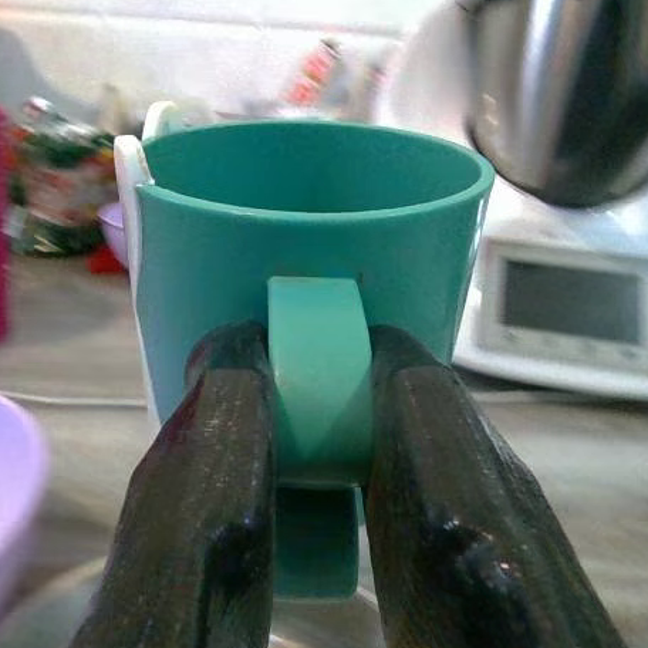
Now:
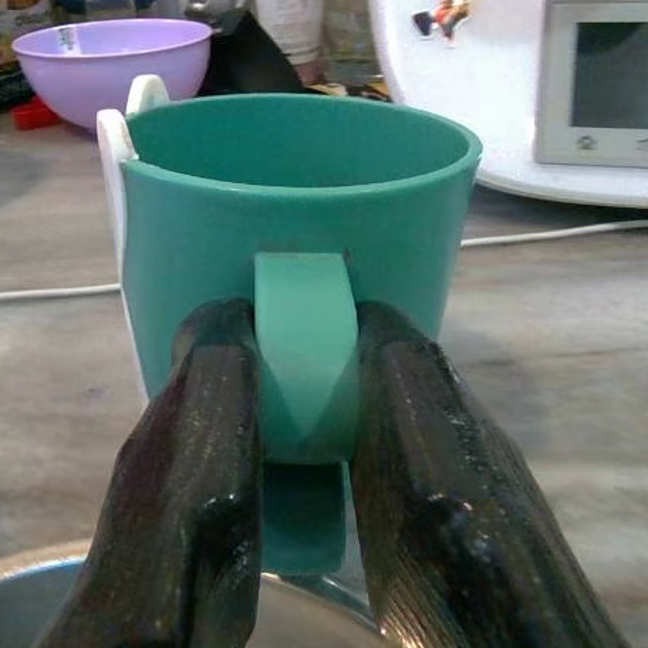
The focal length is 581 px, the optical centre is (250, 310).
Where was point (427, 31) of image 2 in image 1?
hidden
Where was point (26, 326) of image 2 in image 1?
[117, 423]
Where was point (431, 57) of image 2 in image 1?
hidden
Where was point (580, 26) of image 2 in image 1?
[506, 260]
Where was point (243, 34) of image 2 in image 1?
hidden
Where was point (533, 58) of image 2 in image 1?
[475, 277]
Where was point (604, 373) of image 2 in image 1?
hidden
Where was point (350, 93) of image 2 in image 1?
hidden
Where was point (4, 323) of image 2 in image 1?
[101, 420]
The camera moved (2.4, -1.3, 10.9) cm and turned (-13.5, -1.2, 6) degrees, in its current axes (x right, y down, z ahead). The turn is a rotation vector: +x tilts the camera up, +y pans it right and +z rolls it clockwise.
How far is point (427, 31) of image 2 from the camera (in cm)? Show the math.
Match in image 1: hidden, so can't triangulate
Depth ~ 28.8 cm
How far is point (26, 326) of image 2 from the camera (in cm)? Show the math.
Match in image 1: (117, 423)
Lens distortion: small
Without the rotation = (117, 423) rotated by (13.5, 1.2, -6) degrees = (137, 297)
Disparity in x = 137 - 26 = 111 px
Pixels from centre = 137 - 250 = -113 px
Depth = (focal length * move right - pixels from centre * move ahead) / disparity = (581 * 2.4 - (-113) * 10.9) / 111 = (1394.4 - (-1231.7)) / 111 = 2626.1 / 111 = 23.7 cm
